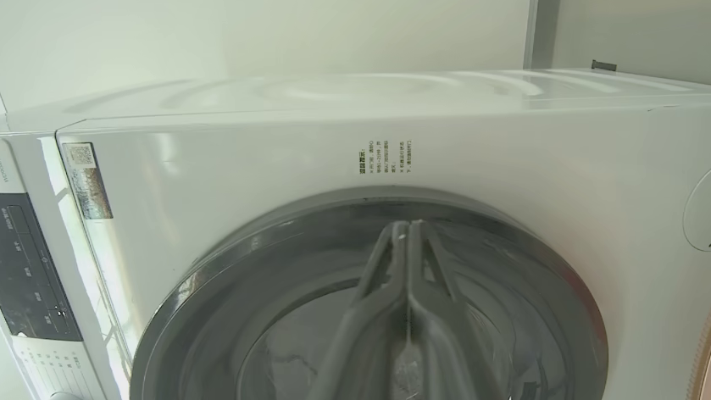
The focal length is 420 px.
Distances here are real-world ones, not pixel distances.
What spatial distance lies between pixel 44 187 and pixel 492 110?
0.428 m

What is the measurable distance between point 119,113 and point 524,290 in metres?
0.432

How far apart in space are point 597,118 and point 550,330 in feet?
0.736

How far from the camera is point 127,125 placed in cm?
39.7

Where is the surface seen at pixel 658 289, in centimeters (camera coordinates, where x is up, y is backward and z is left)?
(-10.2, -42.5, -34.8)

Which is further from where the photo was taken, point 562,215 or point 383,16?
point 383,16

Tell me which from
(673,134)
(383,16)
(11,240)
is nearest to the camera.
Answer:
(673,134)

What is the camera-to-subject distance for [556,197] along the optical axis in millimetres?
393

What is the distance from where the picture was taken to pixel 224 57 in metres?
0.946

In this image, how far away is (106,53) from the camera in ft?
3.107

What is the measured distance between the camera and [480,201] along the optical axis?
0.393 metres

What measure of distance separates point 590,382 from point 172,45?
0.970 m

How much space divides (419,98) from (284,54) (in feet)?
1.866

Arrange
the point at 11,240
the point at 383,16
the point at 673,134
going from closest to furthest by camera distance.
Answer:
1. the point at 673,134
2. the point at 11,240
3. the point at 383,16

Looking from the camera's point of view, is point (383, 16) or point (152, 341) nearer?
point (152, 341)

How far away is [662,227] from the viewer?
0.402 meters

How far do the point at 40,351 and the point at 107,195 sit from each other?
0.858 ft

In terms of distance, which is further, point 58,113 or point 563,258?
point 58,113

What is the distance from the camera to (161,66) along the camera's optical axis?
95.5cm

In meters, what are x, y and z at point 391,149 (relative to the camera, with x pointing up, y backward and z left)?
(0.046, -0.383, -0.033)

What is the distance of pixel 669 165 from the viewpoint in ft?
1.250

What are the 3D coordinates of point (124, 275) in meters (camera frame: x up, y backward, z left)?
(-0.073, -0.431, 0.216)

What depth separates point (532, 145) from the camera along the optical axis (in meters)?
0.378
